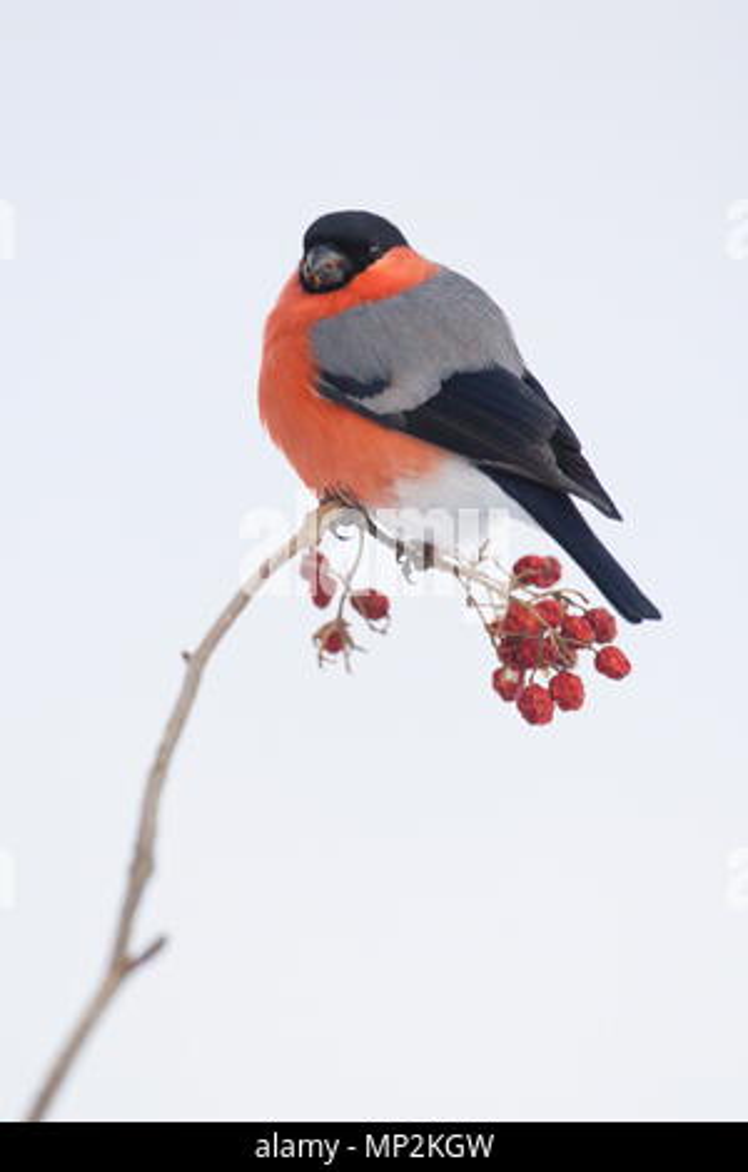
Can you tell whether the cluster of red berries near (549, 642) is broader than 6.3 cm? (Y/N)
N
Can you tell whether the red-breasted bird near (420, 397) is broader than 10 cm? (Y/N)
N
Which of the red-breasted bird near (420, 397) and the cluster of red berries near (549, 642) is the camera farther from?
the red-breasted bird
